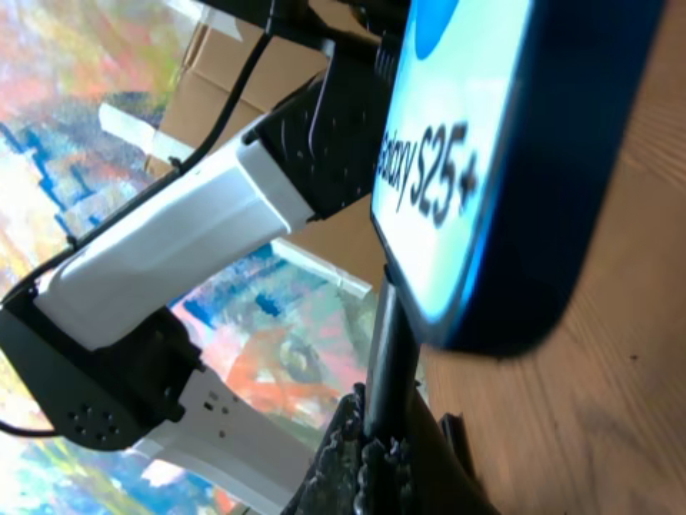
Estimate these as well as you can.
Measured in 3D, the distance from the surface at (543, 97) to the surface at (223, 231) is 23 centimetres.
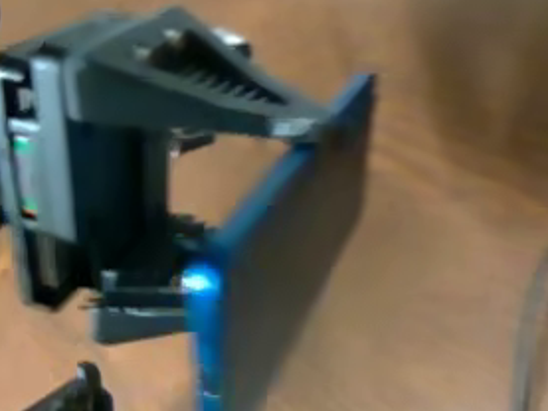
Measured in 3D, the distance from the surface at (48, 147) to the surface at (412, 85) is 28 centimetres.
